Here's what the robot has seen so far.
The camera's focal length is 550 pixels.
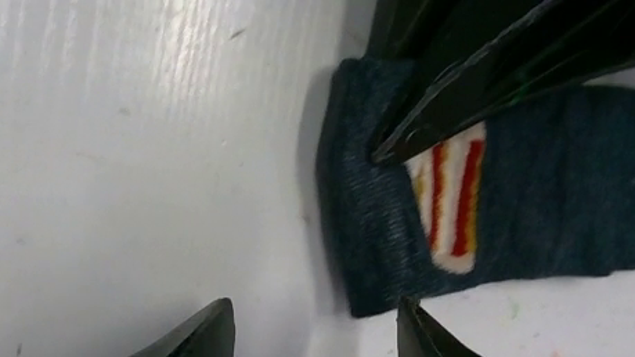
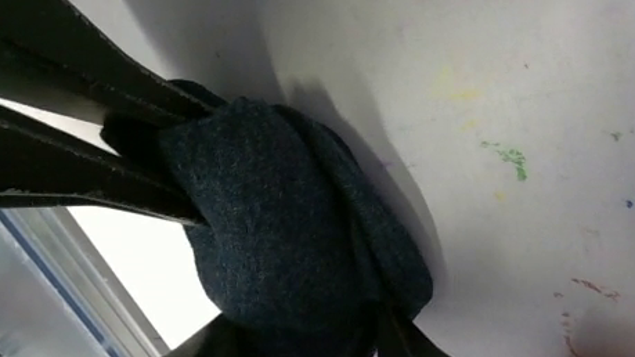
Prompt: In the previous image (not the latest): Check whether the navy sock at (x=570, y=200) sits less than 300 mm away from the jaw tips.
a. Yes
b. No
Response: a

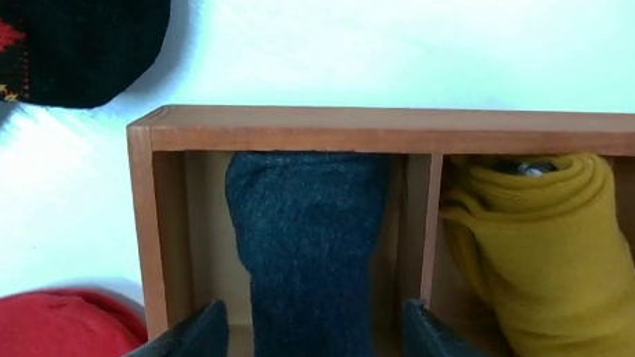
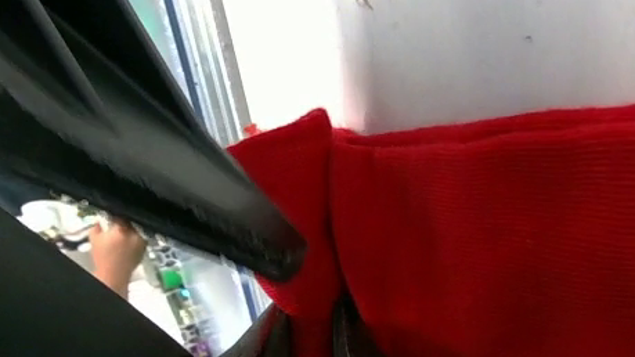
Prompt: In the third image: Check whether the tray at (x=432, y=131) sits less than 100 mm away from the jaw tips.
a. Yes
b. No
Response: a

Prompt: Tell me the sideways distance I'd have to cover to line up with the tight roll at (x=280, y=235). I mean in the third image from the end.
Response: left: 5 mm

